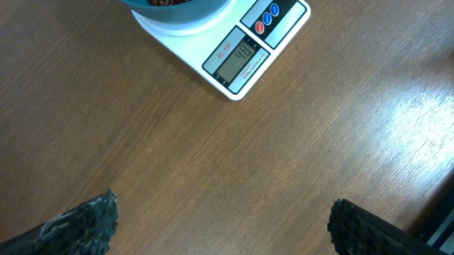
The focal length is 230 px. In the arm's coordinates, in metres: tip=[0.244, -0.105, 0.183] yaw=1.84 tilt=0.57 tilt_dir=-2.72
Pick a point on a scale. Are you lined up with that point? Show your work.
Scale: pixel (229, 44)
Spot straight below the gripper: (241, 171)
Offset right in the image ≈ -0.014 m
Offset up in the image ≈ 0.154 m
Image right, in the arm's axes = (cos(yaw), sin(yaw)) = (cos(1.84), sin(1.84)) = (-0.266, 0.964)
Image up, in the arm's axes = (-sin(yaw), cos(yaw)) = (-0.964, -0.266)
Move = offset right · image right + offset up · image up = -0.014 · (-0.266, 0.964) + 0.154 · (-0.964, -0.266) = (-0.145, -0.054) m
Target = tip + move = (0.244, -0.105) + (-0.145, -0.054) = (0.099, -0.159) m
Distance to move = √((-0.145)² + (-0.054)²) = 0.155 m
Lined up (within 0.02 m)? 0.155 ≥ 0.02, so no
